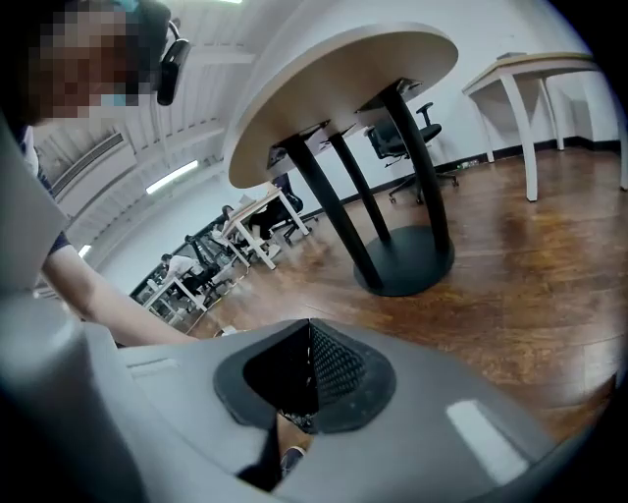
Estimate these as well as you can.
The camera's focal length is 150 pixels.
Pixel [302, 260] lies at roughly 126.5 cm from the camera.
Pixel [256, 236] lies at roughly 163.5 cm from the camera.
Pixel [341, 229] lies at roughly 50.7 cm from the camera.
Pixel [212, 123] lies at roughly 186.4 cm from the camera.
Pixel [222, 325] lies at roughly 106.8 cm from the camera.
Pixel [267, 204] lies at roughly 169.5 cm from the camera.
